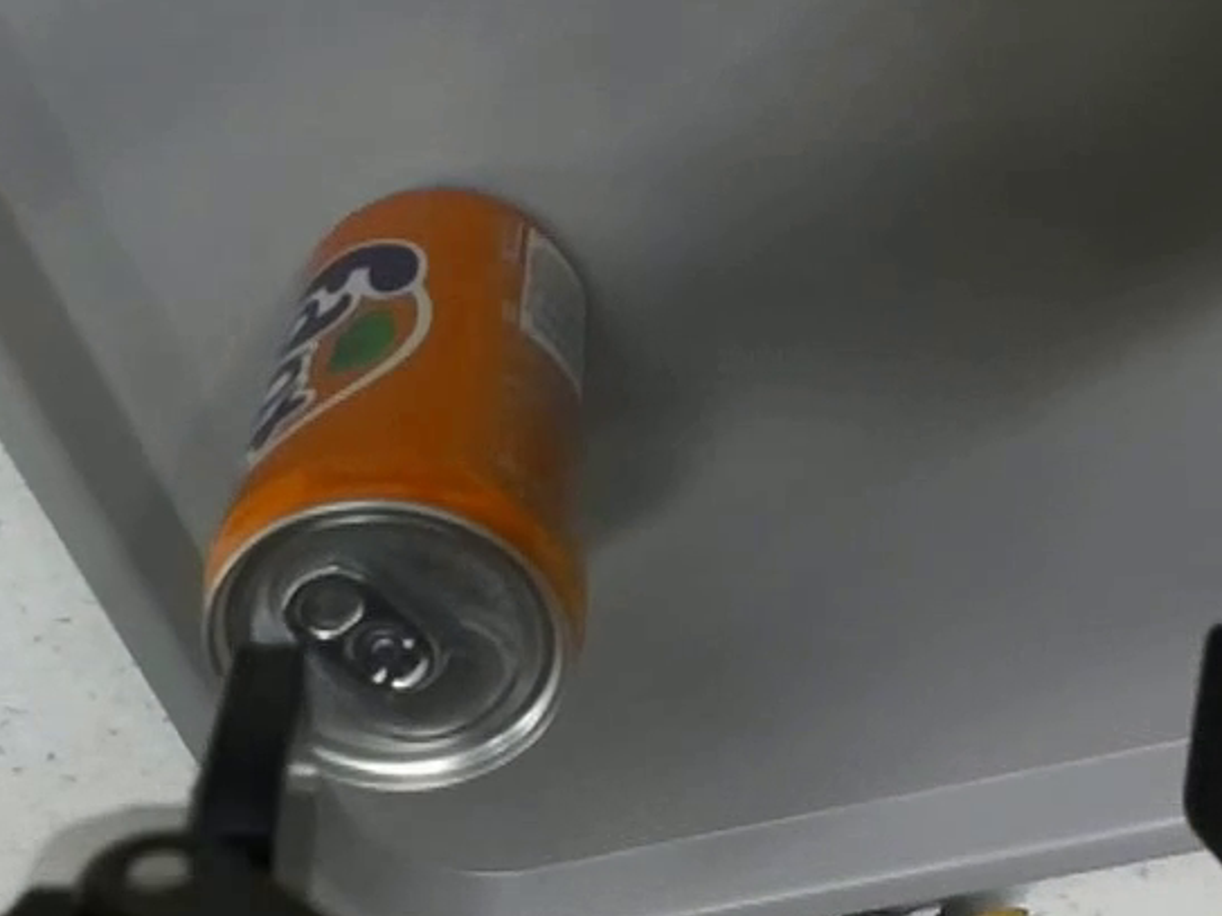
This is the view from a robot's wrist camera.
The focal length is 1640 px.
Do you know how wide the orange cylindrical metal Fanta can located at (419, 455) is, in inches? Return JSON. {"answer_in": 2.1}
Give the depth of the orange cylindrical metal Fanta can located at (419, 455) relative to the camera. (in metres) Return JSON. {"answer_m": 0.228}
